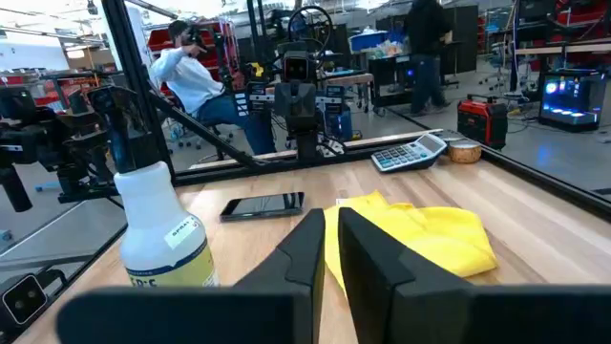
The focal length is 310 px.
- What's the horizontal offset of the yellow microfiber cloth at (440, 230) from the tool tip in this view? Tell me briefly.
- Close to 16.8 cm right.
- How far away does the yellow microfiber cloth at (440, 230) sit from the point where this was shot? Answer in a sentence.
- The yellow microfiber cloth at (440, 230) sits about 40.9 cm away.
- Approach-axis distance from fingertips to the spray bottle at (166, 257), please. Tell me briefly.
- The spray bottle at (166, 257): 9.8 cm.
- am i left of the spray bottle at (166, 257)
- No
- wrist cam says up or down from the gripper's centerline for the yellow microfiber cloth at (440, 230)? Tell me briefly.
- In the picture, down.
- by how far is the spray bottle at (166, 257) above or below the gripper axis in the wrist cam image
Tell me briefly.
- 8.5 cm down in the wrist view.
